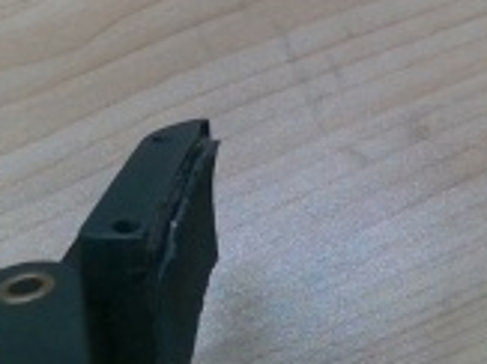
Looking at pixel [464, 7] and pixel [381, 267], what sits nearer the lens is pixel [381, 267].
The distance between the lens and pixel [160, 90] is 15.8 centimeters.
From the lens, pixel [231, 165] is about 15.0 centimeters away.
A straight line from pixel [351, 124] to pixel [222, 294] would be 4.9 centimeters long.
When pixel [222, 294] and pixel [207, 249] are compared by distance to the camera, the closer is pixel [207, 249].
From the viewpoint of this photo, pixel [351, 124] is 15.1 centimeters away.
